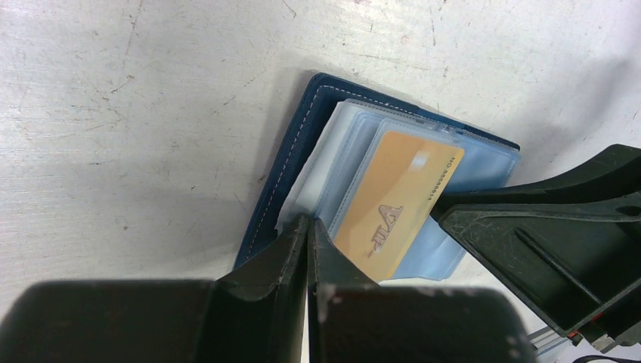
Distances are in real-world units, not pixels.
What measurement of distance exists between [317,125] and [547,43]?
0.467 ft

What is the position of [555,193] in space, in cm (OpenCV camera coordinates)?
(12.7, 0.4, 17.3)

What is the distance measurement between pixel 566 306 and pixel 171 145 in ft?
0.64

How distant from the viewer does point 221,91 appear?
0.360ft

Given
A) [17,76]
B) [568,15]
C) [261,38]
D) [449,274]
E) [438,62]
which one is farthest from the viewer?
[449,274]

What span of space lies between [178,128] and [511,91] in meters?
0.17

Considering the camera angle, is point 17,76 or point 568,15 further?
point 568,15

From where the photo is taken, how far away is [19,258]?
0.349 ft

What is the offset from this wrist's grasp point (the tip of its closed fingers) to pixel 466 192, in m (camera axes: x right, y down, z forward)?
(0.088, -0.013, 0.033)

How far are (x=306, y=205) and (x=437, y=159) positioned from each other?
6.8 cm

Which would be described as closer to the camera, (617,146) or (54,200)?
(54,200)

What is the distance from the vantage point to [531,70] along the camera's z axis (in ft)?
0.59

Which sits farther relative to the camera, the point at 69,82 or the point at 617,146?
the point at 617,146

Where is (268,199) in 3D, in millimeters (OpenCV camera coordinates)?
(-21, 6, 138)

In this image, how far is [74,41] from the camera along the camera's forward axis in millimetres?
86

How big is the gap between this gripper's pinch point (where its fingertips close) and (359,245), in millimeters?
31

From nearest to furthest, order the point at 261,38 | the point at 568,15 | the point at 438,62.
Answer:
1. the point at 261,38
2. the point at 438,62
3. the point at 568,15

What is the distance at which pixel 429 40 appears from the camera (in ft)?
0.46

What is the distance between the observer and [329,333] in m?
0.03

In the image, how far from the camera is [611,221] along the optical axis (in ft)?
0.48

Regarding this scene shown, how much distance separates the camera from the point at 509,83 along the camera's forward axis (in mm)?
176

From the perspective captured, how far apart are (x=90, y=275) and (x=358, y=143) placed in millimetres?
113

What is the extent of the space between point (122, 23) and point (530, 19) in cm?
17.8

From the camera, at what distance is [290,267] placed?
0.284ft

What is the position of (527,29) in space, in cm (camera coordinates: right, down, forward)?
(10.5, -7.8, 16.2)

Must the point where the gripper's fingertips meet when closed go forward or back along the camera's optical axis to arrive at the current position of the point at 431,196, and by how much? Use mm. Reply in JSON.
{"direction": "forward", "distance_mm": 20}

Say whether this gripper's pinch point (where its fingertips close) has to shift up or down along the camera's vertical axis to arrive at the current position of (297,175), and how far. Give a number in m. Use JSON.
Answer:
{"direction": "up", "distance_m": 0.021}
